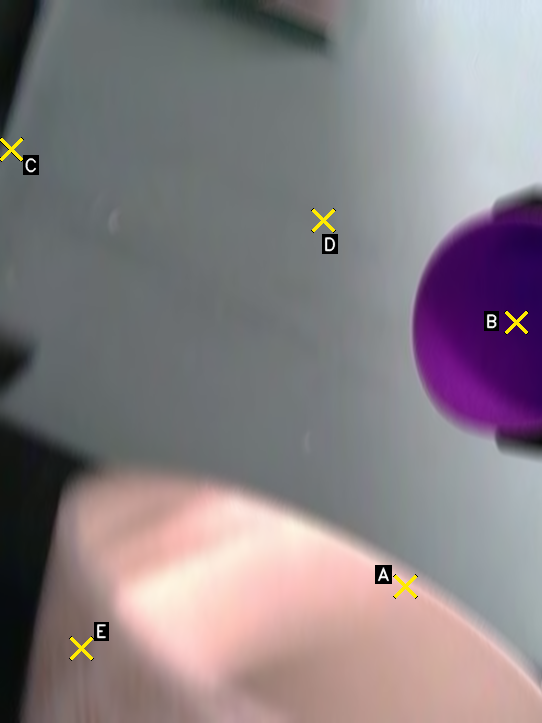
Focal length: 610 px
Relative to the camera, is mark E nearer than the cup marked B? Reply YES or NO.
YES
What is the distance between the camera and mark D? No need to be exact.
0.73 metres, roughly.
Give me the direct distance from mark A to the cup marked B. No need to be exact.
Looks like 0.10 metres.
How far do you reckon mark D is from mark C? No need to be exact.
They're about 0.40 metres apart.
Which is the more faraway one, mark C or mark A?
Farther: mark C
